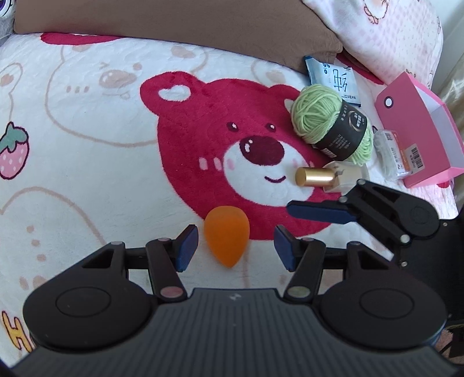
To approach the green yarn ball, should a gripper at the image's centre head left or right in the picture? right
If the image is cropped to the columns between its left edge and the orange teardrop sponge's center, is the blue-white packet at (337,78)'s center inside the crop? no
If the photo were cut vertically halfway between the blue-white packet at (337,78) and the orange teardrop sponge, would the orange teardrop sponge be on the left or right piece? left
